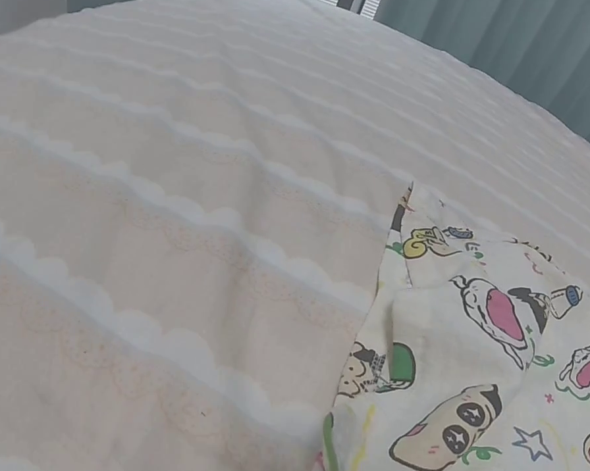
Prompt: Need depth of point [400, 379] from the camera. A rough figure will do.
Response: 132mm

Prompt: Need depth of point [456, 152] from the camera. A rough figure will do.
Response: 381mm

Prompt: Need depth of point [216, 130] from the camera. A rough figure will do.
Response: 273mm

